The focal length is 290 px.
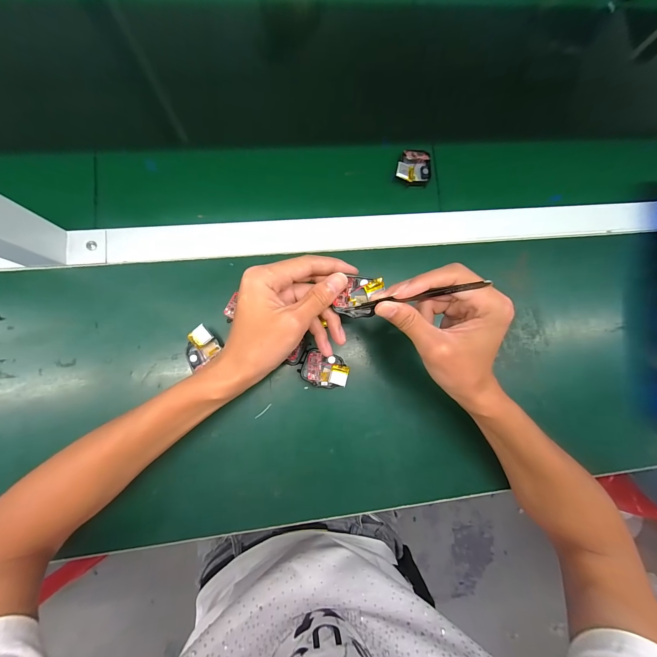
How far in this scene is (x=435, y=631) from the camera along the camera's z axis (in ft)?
0.880

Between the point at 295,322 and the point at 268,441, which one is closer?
the point at 295,322

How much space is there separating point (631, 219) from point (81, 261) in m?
0.683

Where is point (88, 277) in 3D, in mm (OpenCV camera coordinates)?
(-264, -56, 324)

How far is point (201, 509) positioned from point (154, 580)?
3.102 feet

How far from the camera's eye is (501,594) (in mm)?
1059

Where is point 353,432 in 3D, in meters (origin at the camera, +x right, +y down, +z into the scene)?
(0.028, 0.116, 0.328)

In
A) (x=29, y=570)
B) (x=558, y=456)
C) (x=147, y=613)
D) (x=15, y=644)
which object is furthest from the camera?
(x=147, y=613)

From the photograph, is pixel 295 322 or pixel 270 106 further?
pixel 270 106

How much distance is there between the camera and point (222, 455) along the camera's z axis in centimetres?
32.0

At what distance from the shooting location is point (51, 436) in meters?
0.307

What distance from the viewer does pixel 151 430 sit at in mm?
242

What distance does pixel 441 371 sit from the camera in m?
0.241

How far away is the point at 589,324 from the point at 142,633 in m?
1.379

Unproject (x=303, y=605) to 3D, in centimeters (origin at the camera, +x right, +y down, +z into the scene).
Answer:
(-2.6, 28.8, 30.6)

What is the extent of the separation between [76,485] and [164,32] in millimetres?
1032

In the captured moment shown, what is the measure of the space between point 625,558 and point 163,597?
117.1 cm

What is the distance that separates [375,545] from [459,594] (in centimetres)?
86.3

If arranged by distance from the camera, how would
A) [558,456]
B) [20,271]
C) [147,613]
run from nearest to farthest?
[558,456]
[20,271]
[147,613]

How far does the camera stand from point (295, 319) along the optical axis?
23.2 cm

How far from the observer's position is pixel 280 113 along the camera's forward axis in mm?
1030

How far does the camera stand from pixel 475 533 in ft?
3.334

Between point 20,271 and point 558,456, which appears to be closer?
point 558,456
